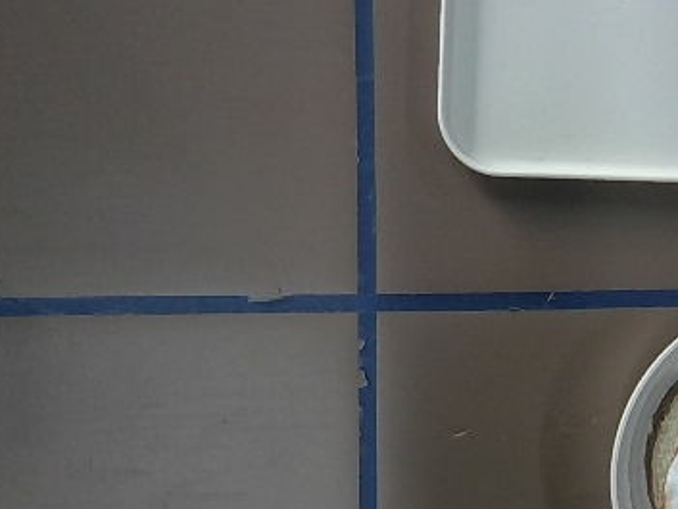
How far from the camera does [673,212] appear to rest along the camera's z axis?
1.575 feet

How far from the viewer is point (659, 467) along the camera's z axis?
46.4 cm

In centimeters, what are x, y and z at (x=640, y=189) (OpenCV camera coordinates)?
(16.6, -3.6, 48.1)

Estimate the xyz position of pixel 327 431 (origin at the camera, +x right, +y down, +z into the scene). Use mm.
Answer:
(-6, 98, 493)

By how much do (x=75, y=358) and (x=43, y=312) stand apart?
30 mm

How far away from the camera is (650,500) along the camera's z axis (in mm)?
471

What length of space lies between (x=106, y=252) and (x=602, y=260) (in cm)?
27.1

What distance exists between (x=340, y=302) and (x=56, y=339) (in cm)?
15.6

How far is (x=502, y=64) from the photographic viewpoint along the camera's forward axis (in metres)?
0.48

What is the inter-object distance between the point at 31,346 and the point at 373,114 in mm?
225

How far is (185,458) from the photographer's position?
0.50 metres

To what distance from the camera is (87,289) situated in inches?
19.65

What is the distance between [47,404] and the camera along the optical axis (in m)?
0.50

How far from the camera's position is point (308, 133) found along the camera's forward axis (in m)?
0.49

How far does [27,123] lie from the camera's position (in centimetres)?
50.0

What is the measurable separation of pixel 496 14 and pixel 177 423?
0.28 metres

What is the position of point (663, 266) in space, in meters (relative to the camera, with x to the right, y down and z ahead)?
(0.180, 0.006, 0.481)

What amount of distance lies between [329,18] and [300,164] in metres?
0.08
